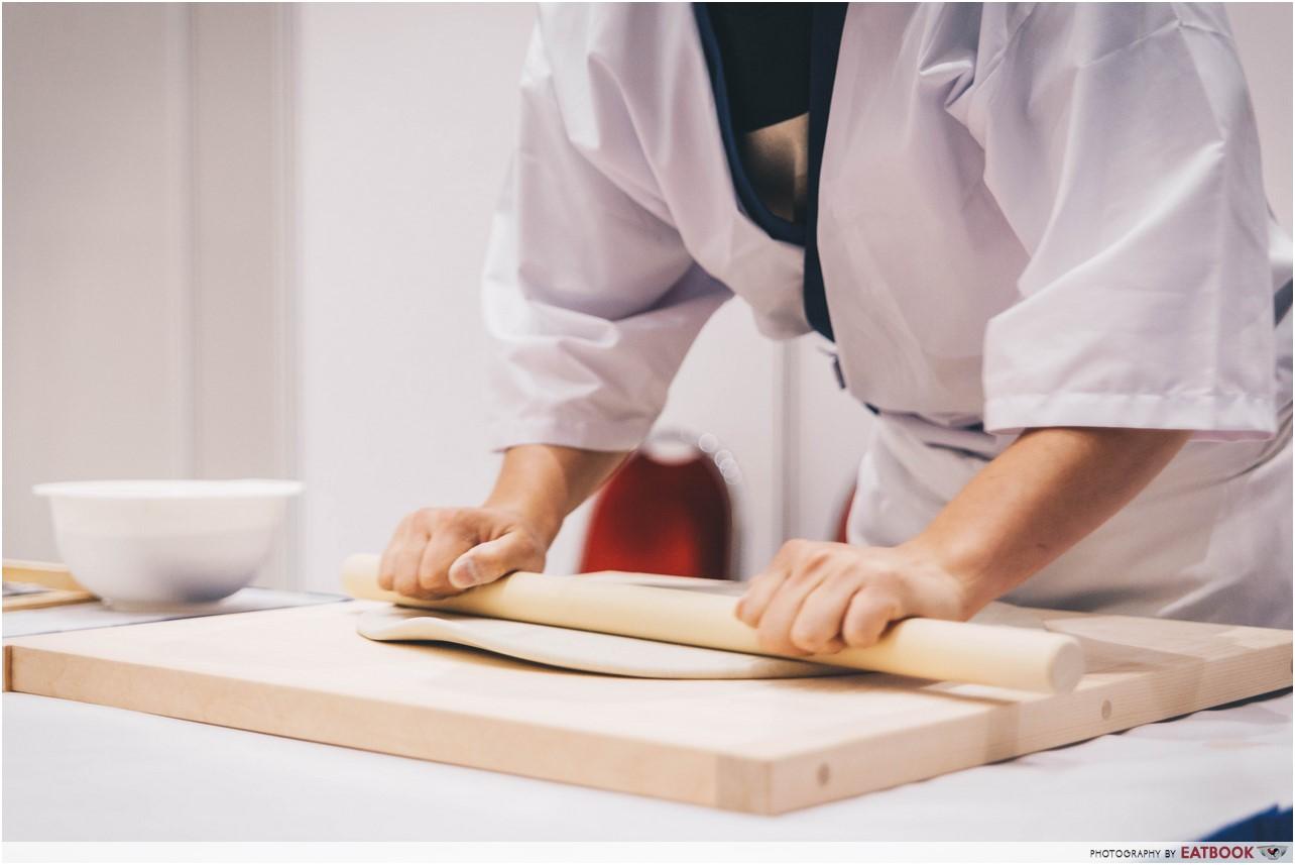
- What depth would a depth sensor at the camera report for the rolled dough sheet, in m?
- 1.27 m.
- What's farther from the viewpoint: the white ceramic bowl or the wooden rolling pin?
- The white ceramic bowl.
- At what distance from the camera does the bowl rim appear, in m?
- 1.65 m.
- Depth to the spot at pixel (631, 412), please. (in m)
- 1.71 m.
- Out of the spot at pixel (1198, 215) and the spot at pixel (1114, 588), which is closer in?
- The spot at pixel (1198, 215).
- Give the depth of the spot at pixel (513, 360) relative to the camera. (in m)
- 1.67 m.
